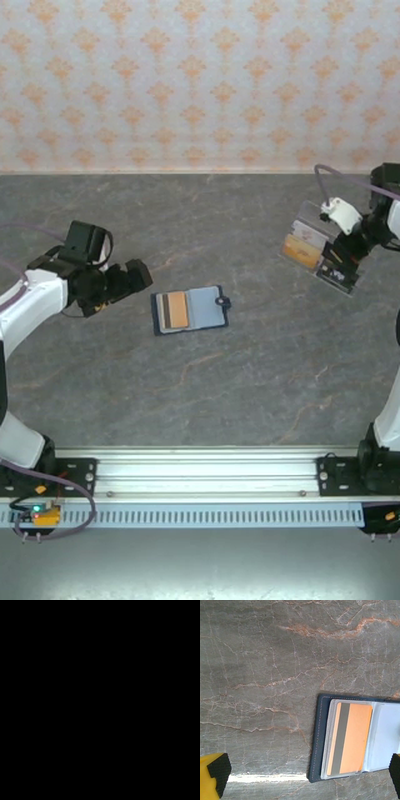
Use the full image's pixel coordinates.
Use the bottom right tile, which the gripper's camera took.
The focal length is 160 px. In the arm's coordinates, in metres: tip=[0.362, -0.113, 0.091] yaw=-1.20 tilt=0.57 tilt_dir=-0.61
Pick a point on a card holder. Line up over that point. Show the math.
Card holder: at (318, 738)
Going straight down, the gripper lands at: (272, 725)
Error right in the picture ≈ 0.049 m
Error up in the picture ≈ -0.021 m
Picture right, in the arm's axes = (cos(yaw), sin(yaw)) = (cos(-1.20), sin(-1.20)) = (0.362, -0.932)
Picture up, in the arm's axes = (-sin(yaw), cos(yaw)) = (0.932, 0.362)
Move = error right × picture right + error up × picture up = 0.049 × (0.362, -0.932) + (-0.021) × (0.932, 0.362) = (-0.002, -0.053) m
Target = tip + move = (0.362, -0.113) + (-0.002, -0.053) = (0.360, -0.166) m
Distance to move = √((-0.002)² + (-0.053)²) = 0.053 m
Already lined up (within 0.02 m)? 0.053 ≥ 0.02, so no
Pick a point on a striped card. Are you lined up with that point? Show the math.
Striped card: at (353, 739)
Going straight down, the gripper lands at: (272, 725)
Error right in the picture ≈ 0.094 m
Error up in the picture ≈ -0.030 m
Picture right, in the arm's axes = (cos(yaw), sin(yaw)) = (cos(-1.20), sin(-1.20)) = (0.362, -0.932)
Picture up, in the arm's axes = (-sin(yaw), cos(yaw)) = (0.932, 0.362)
Move = error right × picture right + error up × picture up = 0.094 × (0.362, -0.932) + (-0.030) × (0.932, 0.362) = (0.006, -0.098) m
Target = tip + move = (0.362, -0.113) + (0.006, -0.098) = (0.368, -0.211) m
Distance to move = √(0.006² + (-0.098)²) = 0.098 m
Lined up (within 0.02 m)? 0.098 ≥ 0.02, so no
